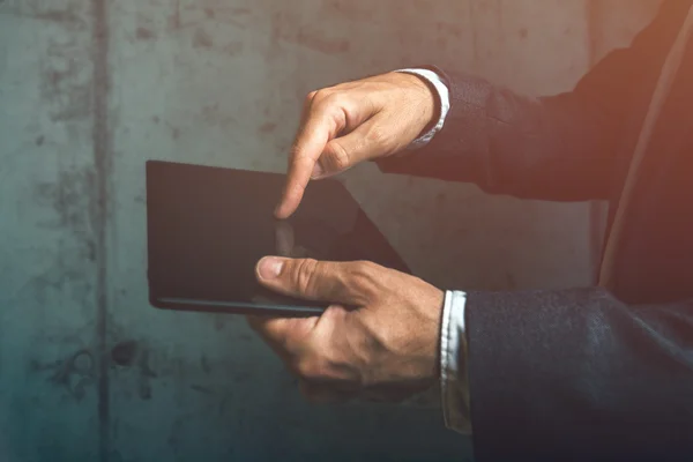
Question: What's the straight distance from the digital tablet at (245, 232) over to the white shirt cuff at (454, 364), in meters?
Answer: 0.194 m

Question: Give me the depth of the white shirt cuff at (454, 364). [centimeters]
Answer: 68.4 cm

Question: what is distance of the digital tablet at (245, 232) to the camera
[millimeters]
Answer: 778 mm

